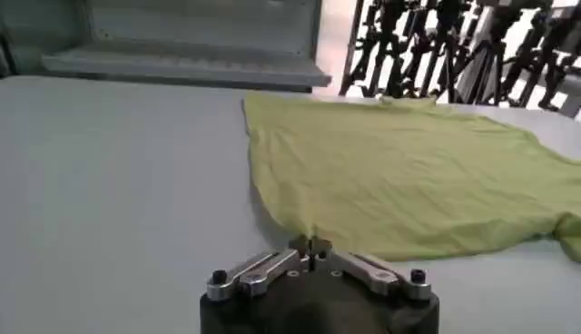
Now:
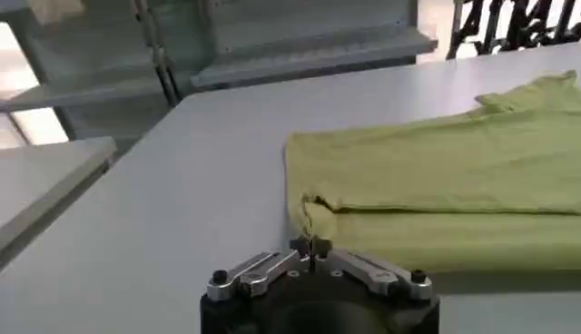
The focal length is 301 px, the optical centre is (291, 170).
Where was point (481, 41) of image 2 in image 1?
[367, 86]
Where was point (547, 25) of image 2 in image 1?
[415, 85]
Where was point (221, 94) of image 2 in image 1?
[68, 85]
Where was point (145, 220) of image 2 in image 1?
out of view
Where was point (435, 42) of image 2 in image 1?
[329, 78]
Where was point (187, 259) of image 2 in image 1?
out of view
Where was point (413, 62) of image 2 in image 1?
[309, 92]
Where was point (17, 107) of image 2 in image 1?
out of view
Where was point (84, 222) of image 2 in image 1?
out of view
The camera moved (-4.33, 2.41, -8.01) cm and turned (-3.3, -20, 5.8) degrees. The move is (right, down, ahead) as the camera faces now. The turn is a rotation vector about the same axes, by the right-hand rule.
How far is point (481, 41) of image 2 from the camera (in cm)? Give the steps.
Same point in image 1: (367, 86)
Lens distortion: small
Corrected for the turn = (367, 86) rotated by (3.3, 20, -5.8) degrees = (486, 36)
Disparity in x = 486 - 481 = 5 px, too small to triangulate
Depth by eye ≈ 124.4 cm
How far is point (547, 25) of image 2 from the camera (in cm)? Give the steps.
Same point in image 1: (415, 85)
Lens distortion: small
Corrected for the turn = (415, 85) rotated by (3.3, 20, -5.8) degrees = (556, 20)
Disparity in x = 556 - 547 = 9 px, too small to triangulate
Depth by eye ≈ 110.9 cm
